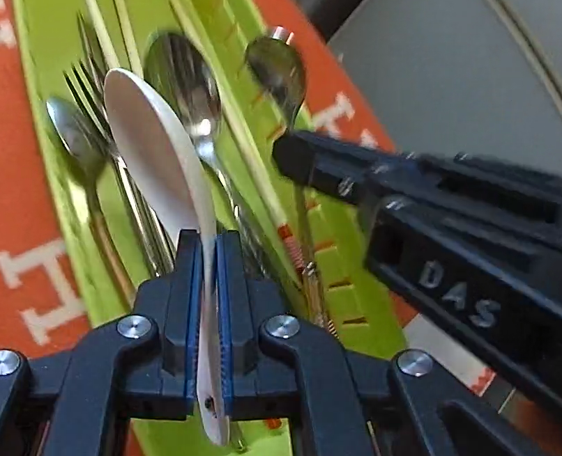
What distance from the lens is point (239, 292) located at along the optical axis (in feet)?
0.32

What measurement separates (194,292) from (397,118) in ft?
2.13

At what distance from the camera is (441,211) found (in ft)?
0.34

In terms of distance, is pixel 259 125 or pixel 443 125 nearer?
pixel 259 125

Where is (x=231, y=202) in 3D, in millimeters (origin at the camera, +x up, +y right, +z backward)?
(13, -25, -217)

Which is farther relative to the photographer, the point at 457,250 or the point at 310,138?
the point at 310,138

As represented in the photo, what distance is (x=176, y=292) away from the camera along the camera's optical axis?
0.09 meters

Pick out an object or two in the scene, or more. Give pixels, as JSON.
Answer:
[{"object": "half-filled green tray", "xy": [27, 16]}, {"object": "white spoon", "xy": [153, 148]}]

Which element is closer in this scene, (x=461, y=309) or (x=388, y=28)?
(x=461, y=309)

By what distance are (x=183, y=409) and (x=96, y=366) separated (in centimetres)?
1.7

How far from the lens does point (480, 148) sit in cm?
58.3

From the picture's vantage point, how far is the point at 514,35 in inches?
17.95

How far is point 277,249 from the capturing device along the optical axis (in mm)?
228

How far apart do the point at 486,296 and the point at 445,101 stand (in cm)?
58.5

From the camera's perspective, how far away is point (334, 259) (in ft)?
0.70

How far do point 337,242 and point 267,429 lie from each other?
0.10 m

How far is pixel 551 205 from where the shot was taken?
0.364 ft

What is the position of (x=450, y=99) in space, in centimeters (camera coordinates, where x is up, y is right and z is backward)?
(17.5, 25.8, -58.3)
